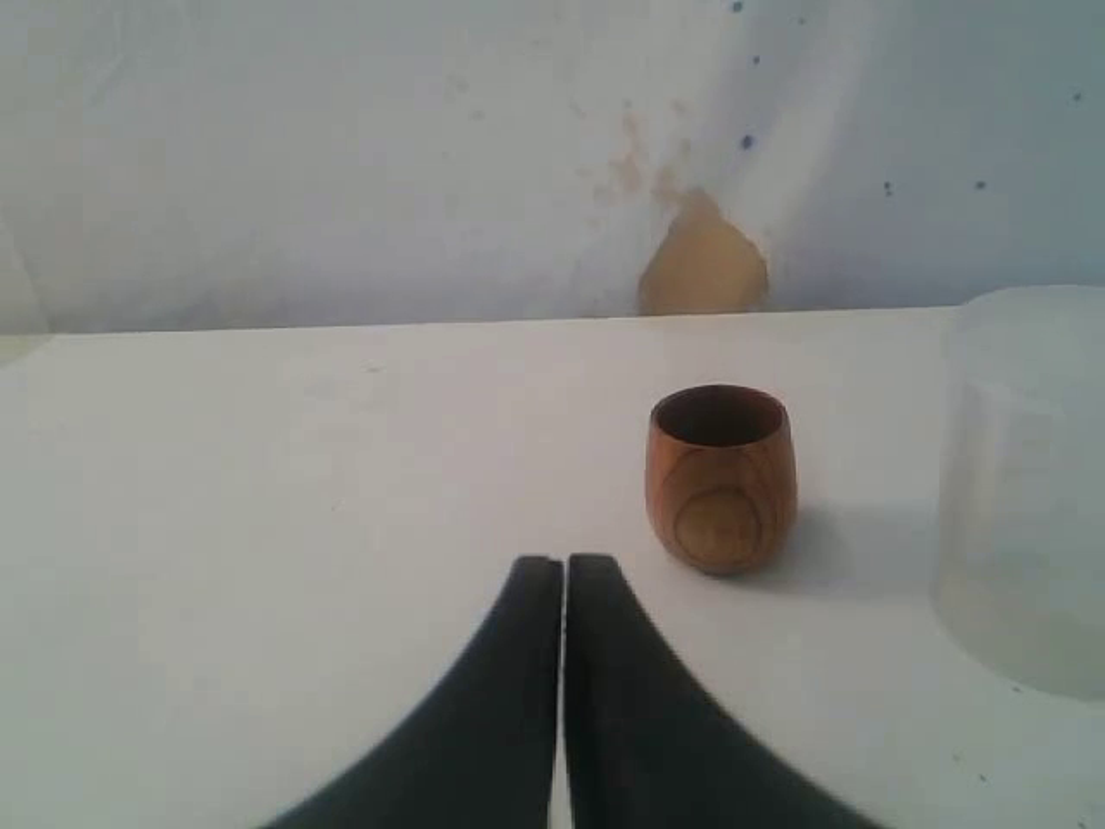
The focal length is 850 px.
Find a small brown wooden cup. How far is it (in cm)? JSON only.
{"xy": [719, 465], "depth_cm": 38.7}
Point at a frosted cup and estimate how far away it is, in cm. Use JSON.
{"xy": [1019, 594], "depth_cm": 39.1}
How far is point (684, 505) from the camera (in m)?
0.401
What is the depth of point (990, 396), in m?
0.564
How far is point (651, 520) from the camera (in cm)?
42.8
